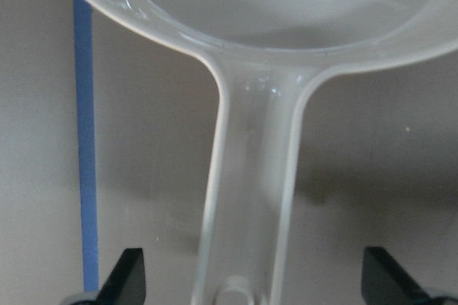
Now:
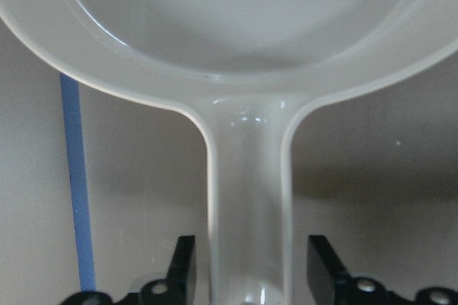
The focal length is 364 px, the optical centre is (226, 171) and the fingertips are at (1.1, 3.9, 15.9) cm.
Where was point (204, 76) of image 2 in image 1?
[226, 43]
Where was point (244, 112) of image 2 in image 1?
[262, 79]
